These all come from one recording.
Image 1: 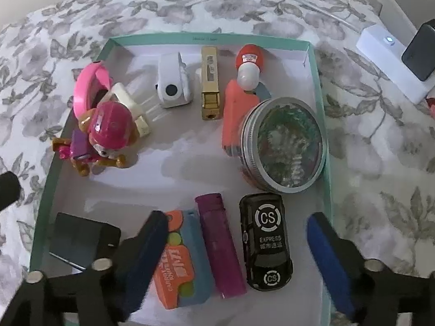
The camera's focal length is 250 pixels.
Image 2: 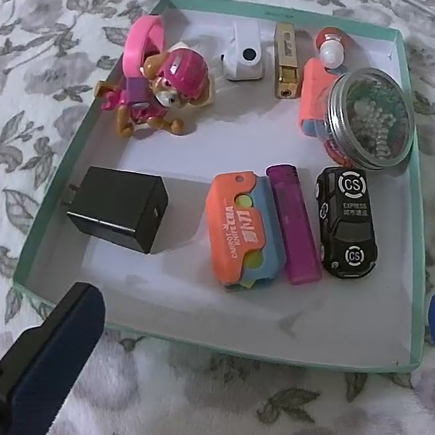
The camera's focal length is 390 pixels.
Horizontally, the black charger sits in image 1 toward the right.
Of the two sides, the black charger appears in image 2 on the left.
